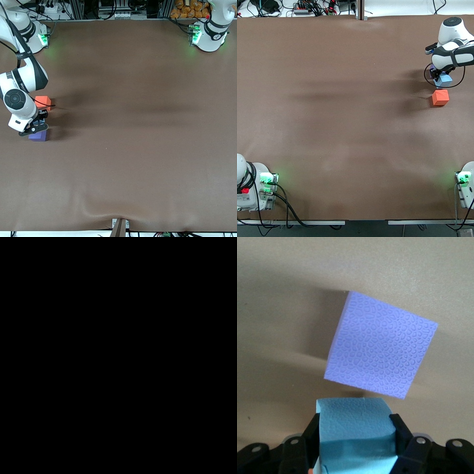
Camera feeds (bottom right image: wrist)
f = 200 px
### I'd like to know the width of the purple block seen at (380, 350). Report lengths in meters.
0.058

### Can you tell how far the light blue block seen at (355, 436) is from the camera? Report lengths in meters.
0.122

